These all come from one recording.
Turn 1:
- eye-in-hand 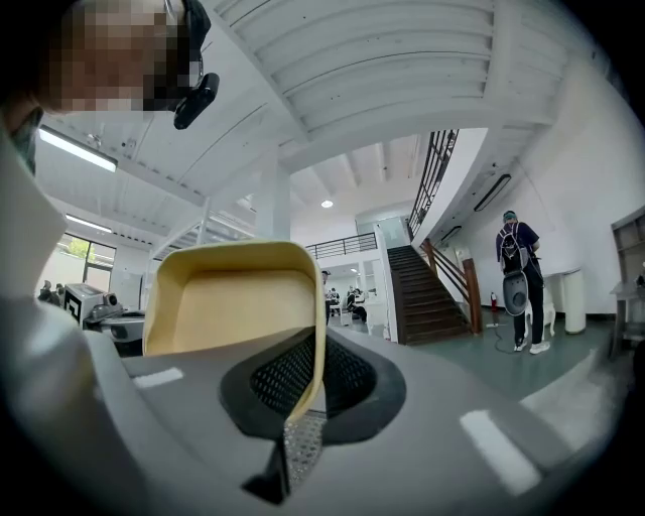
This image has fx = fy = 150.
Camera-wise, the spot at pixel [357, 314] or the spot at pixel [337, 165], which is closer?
The spot at pixel [357, 314]
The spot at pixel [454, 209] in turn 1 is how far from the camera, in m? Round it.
2.5 m
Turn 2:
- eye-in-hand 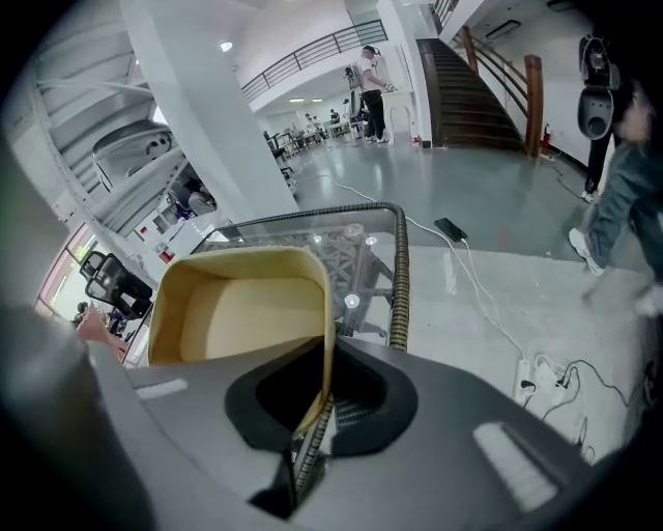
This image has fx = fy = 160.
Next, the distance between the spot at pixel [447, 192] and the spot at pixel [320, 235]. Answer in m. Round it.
1.0 m
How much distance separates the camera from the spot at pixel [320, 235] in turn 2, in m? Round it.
0.3 m
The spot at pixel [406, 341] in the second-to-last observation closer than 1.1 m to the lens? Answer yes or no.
No
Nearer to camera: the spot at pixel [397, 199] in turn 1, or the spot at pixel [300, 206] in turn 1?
The spot at pixel [397, 199] in turn 1
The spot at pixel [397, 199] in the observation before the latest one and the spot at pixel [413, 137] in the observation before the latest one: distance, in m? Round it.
2.8 m
